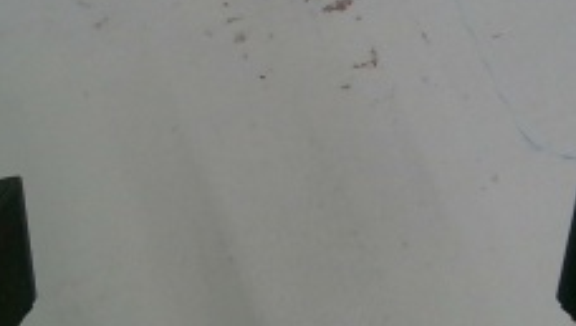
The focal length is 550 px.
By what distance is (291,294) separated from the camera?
24.7 centimetres

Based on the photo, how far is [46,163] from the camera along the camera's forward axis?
0.240m

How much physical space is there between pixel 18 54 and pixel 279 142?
0.426ft

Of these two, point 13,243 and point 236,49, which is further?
point 236,49

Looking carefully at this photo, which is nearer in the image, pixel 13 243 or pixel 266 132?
pixel 13 243

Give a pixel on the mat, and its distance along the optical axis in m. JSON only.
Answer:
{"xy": [213, 114], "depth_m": 0.259}

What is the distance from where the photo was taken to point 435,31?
290 millimetres

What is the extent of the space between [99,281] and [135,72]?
0.098 meters

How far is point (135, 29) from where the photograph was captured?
26.2 cm

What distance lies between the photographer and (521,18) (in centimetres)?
30.1

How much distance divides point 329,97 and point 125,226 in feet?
0.377

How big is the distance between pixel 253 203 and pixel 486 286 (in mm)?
115

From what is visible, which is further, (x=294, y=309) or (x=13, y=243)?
(x=294, y=309)

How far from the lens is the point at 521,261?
0.885 feet

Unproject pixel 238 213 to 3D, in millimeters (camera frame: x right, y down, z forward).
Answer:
(-23, 23, 251)

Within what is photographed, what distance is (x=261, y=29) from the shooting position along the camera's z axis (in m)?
0.273

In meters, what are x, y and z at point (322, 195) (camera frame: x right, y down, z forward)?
(0.015, 0.015, 0.259)

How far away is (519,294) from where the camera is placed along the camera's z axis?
0.266 meters
